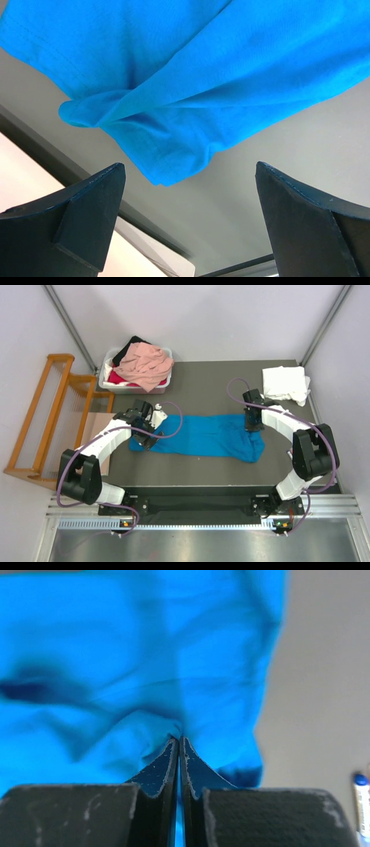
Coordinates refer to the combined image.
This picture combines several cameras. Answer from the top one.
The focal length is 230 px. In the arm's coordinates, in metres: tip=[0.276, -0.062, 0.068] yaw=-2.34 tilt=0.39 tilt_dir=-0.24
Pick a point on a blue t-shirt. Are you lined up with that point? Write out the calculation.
Blue t-shirt: pixel (190, 75)
Going straight down, the gripper lands at: (200, 136)
Offset right in the image ≈ -0.005 m
Offset up in the image ≈ 0.054 m
Image right, in the arm's axes = (cos(yaw), sin(yaw)) = (cos(-2.34), sin(-2.34)) = (-0.696, -0.718)
Image up, in the arm's axes = (-sin(yaw), cos(yaw)) = (0.718, -0.696)
Move = offset right * image right + offset up * image up = -0.005 * (-0.696, -0.718) + 0.054 * (0.718, -0.696) = (0.042, -0.034) m
New position = tip + move = (0.276, -0.062) + (0.042, -0.034) = (0.318, -0.096) m
Length of the move = sqrt(0.042^2 + (-0.034)^2) = 0.054 m
Lined up (within 0.02 m)? 0.054 >= 0.02, so no
